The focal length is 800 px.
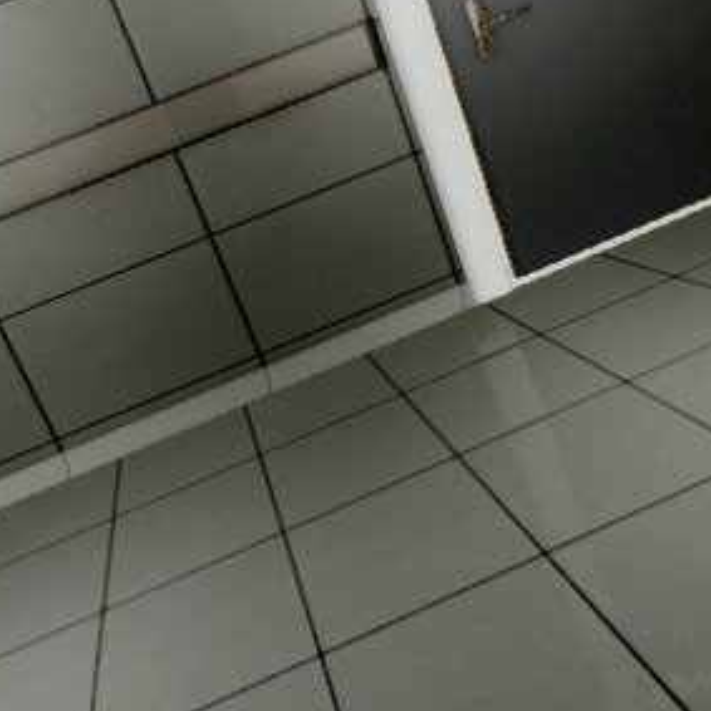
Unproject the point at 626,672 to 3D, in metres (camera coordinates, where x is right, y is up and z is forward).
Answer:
(0.43, -0.51, 1.40)

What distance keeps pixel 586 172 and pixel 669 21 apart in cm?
63

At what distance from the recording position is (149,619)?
1.98m

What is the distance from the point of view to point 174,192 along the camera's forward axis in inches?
110

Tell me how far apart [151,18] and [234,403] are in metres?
1.41

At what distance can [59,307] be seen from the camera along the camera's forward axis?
280cm

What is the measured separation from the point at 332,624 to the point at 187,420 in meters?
1.44

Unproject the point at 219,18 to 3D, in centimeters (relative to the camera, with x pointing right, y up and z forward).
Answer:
(-47, 117, 265)

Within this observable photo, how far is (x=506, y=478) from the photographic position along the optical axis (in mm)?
2022

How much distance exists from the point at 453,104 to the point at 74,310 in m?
1.58

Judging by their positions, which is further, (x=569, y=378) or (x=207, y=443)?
(x=207, y=443)

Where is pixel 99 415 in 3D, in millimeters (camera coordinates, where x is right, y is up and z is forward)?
(-964, -214, 2950)

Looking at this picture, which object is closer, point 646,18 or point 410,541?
point 410,541

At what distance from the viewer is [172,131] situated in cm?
267

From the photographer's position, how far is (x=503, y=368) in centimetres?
258

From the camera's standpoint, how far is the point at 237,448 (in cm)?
271

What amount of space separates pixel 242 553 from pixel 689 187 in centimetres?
229

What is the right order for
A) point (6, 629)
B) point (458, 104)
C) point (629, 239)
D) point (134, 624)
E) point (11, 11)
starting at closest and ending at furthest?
point (134, 624)
point (6, 629)
point (11, 11)
point (458, 104)
point (629, 239)

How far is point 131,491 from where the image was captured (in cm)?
268

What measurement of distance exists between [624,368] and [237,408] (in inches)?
55.2

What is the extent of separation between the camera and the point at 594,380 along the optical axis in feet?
7.60

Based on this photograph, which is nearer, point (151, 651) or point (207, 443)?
point (151, 651)

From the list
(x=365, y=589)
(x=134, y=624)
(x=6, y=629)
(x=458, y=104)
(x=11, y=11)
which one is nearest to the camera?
(x=365, y=589)
